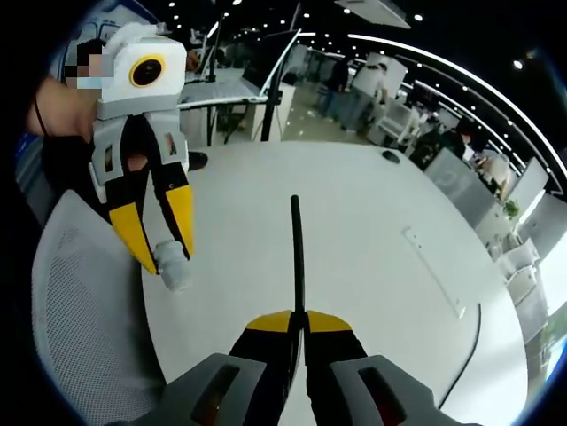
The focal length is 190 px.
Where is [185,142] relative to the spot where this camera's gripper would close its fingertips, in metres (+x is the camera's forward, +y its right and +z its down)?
(0.002, -0.092, -0.126)

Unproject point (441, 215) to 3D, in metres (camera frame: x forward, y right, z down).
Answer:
(0.581, 0.603, -0.022)

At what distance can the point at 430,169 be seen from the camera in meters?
0.819

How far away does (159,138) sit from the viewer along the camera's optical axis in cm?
11.2

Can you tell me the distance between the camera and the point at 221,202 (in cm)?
35.8

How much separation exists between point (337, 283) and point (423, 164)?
8.271 ft

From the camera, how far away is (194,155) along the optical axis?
0.404 metres

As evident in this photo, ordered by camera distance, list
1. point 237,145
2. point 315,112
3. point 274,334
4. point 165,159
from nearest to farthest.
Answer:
1. point 274,334
2. point 165,159
3. point 237,145
4. point 315,112

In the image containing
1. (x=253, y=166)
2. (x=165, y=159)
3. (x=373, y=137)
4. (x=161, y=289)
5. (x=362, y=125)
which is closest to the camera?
(x=165, y=159)

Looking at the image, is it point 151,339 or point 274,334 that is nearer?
point 274,334

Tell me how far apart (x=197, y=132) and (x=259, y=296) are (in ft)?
5.415

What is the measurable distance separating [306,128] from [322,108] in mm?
1459

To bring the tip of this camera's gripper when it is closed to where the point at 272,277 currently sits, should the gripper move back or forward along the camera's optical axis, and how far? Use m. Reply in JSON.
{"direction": "forward", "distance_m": 0.157}

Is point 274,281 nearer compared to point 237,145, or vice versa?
point 274,281

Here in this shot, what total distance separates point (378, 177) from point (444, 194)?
51.8 cm

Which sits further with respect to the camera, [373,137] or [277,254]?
[373,137]

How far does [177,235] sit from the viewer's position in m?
0.114

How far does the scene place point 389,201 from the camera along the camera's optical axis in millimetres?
518

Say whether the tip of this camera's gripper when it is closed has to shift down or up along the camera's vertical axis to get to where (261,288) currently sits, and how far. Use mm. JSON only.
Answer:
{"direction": "down", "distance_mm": 40}

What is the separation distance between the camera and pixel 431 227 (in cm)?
49.6

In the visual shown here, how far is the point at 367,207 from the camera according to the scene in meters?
0.462

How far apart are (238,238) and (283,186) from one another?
0.177 m

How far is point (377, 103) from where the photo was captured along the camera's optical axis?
273.9cm

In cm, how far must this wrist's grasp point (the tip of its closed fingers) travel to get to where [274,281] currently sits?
16.0

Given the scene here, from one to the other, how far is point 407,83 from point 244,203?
5.601 m

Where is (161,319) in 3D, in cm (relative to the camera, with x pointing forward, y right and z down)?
(19.1, -18.4, 13.9)

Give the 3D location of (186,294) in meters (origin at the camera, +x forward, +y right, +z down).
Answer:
(0.228, -0.154, 0.107)
